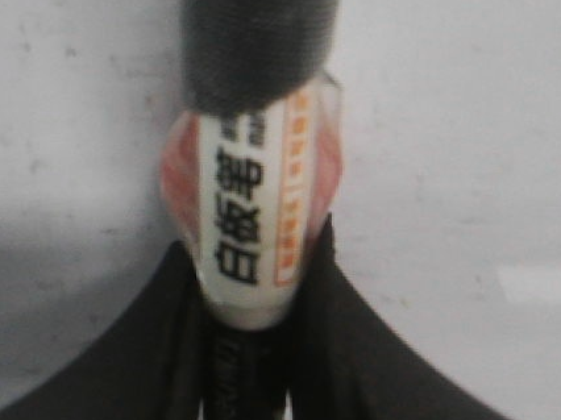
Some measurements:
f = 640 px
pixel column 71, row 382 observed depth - 7.4 cm
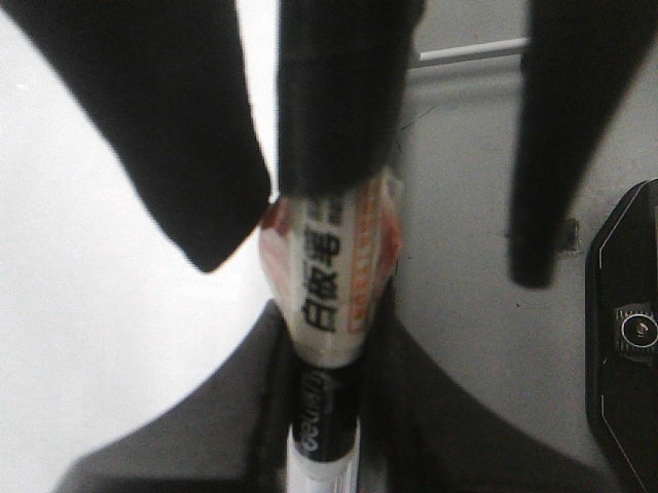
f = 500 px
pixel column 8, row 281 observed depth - 29.0 cm
